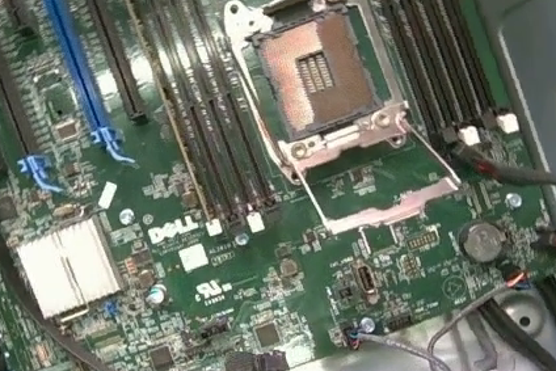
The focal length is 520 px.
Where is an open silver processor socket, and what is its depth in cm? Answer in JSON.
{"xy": [319, 74], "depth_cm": 27.2}
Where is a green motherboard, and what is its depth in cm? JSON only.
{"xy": [207, 190], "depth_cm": 27.1}
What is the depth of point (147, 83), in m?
0.275
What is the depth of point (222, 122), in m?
0.270
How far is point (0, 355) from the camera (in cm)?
27.9
